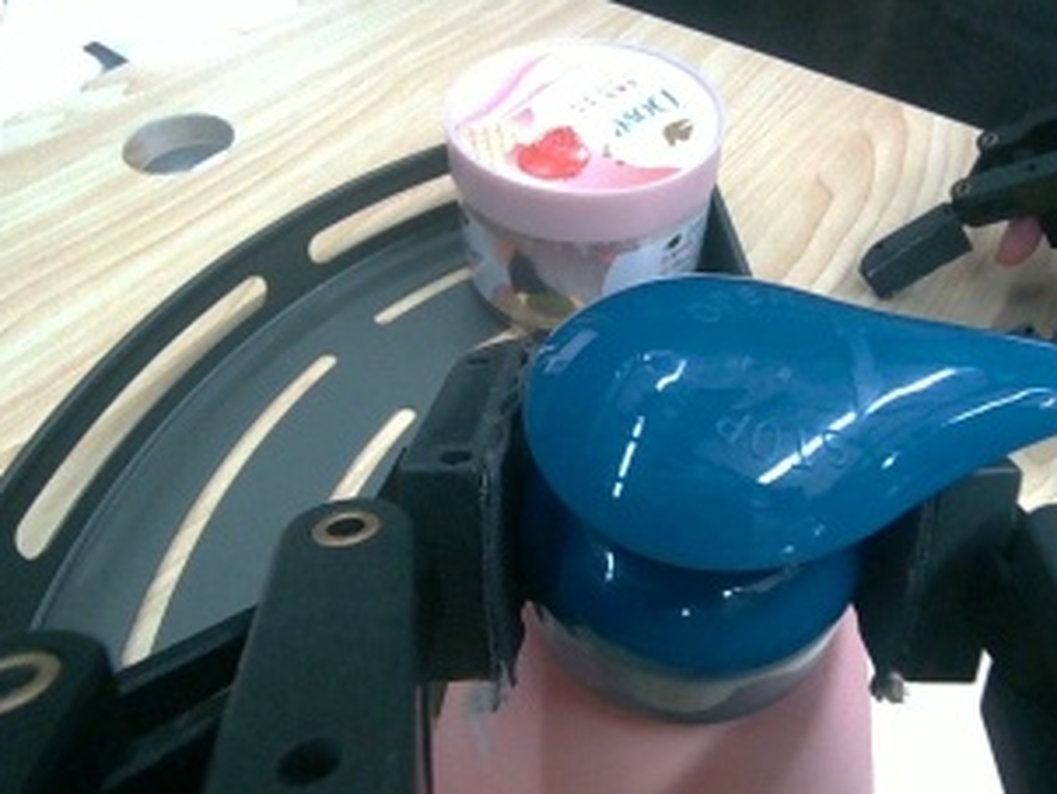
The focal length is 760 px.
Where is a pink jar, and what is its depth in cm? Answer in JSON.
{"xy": [582, 120], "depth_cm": 25.7}
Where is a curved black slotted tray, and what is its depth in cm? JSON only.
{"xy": [313, 344], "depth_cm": 28.1}
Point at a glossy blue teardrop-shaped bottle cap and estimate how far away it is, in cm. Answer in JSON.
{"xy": [750, 414], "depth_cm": 7.6}
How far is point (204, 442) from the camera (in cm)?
25.2
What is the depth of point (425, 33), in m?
0.44
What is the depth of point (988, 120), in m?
1.13
